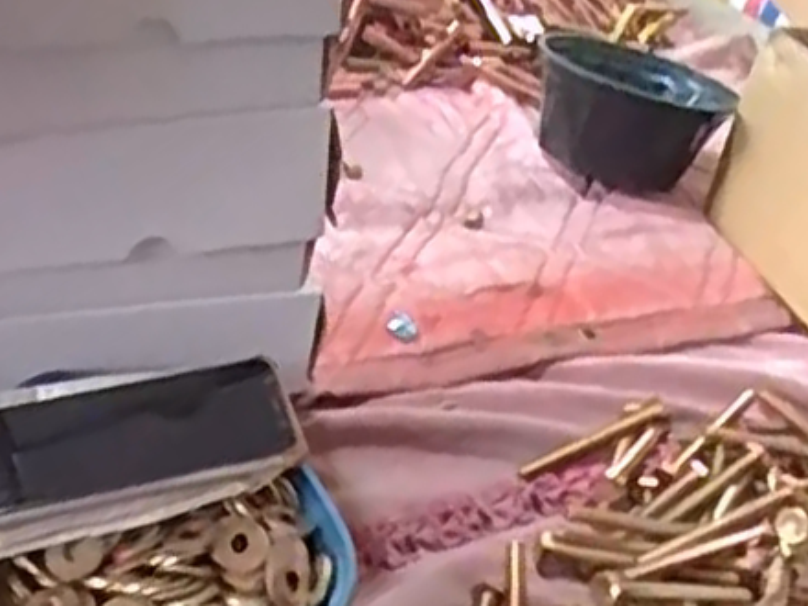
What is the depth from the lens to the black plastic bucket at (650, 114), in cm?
97.7
